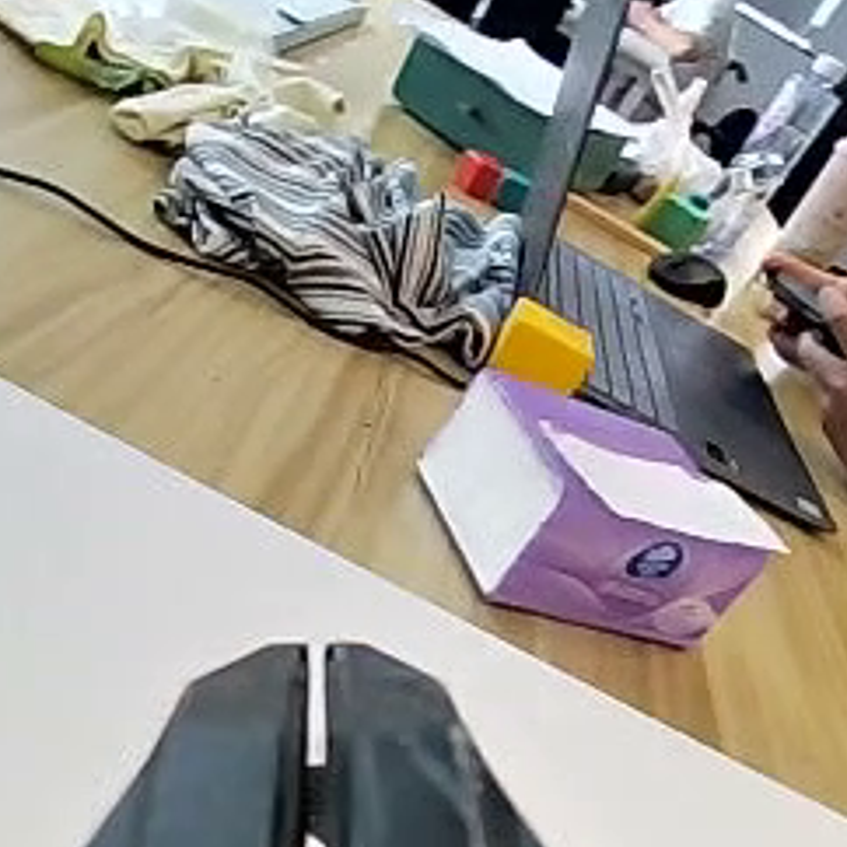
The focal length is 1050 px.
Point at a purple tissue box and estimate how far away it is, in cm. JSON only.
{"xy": [582, 512], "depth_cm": 43.2}
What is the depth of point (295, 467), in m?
0.459
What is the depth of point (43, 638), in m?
0.297
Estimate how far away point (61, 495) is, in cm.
34.5
